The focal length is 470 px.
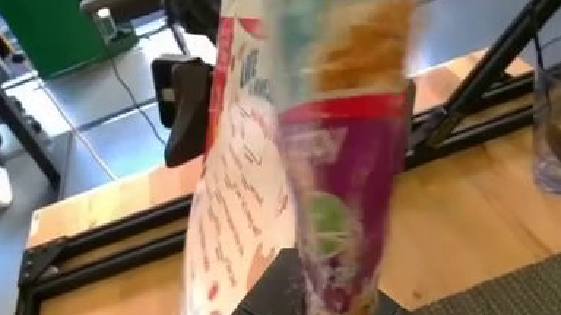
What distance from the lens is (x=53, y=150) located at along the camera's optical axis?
2.366 meters

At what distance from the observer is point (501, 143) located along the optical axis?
1.915 feet

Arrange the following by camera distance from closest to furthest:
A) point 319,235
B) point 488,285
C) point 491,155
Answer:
1. point 319,235
2. point 488,285
3. point 491,155

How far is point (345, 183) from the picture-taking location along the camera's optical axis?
60 millimetres

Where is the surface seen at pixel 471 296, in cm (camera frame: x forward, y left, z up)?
(44.3, -17.8, -13.1)

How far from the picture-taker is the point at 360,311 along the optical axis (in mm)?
65

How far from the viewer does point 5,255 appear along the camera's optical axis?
1940 millimetres

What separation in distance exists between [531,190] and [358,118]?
1.750 feet

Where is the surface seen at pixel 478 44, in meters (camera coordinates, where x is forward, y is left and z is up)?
(2.318, -0.937, 0.535)

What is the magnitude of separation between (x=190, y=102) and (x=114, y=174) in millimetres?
1929

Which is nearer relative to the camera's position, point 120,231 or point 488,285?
point 488,285

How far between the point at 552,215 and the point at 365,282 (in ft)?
1.658

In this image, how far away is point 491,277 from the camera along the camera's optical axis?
45.3 cm

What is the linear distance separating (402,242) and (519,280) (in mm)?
114

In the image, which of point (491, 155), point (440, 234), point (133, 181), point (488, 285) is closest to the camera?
point (488, 285)

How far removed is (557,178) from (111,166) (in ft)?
6.480

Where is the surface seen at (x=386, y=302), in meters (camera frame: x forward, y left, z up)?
(0.077, -0.017, -0.024)

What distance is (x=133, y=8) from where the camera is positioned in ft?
3.017

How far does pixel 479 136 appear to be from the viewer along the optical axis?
58.6 cm

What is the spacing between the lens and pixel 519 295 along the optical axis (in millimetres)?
435

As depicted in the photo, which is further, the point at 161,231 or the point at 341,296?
the point at 161,231

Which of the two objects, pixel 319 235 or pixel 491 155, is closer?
pixel 319 235

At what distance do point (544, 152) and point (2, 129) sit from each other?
2.787 meters
